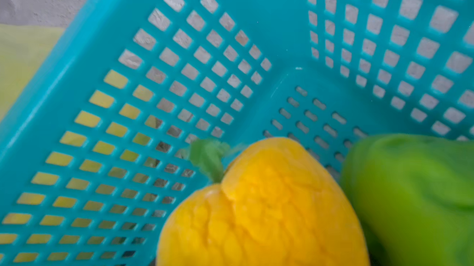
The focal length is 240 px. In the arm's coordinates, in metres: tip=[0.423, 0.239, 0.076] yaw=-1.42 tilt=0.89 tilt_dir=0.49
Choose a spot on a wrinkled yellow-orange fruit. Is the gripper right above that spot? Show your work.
Wrinkled yellow-orange fruit: at (263, 259)
Going straight down, the gripper lands at: (258, 243)
Offset right in the image ≈ 0.018 m
Offset up in the image ≈ 0.002 m
Image right, in the arm's axes = (cos(yaw), sin(yaw)) = (cos(-1.42), sin(-1.42)) = (0.150, -0.989)
Image up, in the arm's axes = (-sin(yaw), cos(yaw)) = (0.989, 0.150)
Move = offset right × image right + offset up × image up = 0.018 × (0.150, -0.989) + 0.002 × (0.989, 0.150) = (0.005, -0.018) m
Goal = tip + move = (0.423, 0.239) + (0.005, -0.018) = (0.428, 0.221) m
Distance to move = √(0.005² + (-0.018)²) = 0.019 m
Lined up (within 0.02 m)? 0.019 < 0.02, so yes
